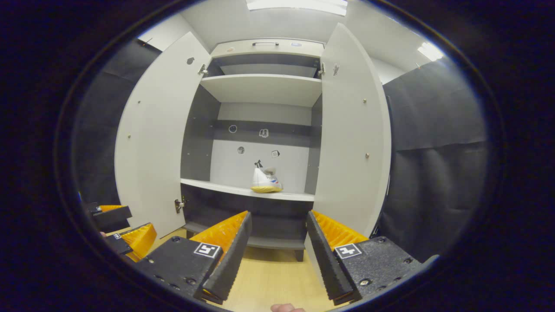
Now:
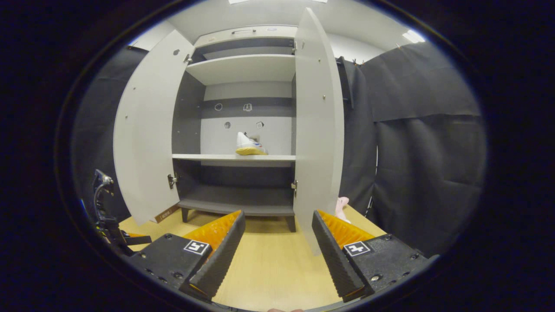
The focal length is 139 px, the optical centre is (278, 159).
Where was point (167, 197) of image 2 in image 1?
[173, 221]
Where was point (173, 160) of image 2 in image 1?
[181, 185]
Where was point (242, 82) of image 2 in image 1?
[260, 104]
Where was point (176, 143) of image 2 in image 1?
[185, 167]
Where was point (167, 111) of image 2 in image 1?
[177, 131]
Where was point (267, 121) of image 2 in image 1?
[283, 150]
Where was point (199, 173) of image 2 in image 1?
[207, 196]
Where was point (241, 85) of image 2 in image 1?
[258, 106]
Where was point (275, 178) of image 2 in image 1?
[287, 211]
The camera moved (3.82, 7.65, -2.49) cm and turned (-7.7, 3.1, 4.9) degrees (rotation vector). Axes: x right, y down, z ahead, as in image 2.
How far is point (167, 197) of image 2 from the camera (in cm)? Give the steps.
In image 1: (173, 221)
Lens distortion: too large to triangulate
Estimated depth ~ 35.6 cm
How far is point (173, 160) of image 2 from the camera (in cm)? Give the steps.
In image 1: (181, 185)
Lens distortion: too large to triangulate
Estimated depth ~ 42.2 cm
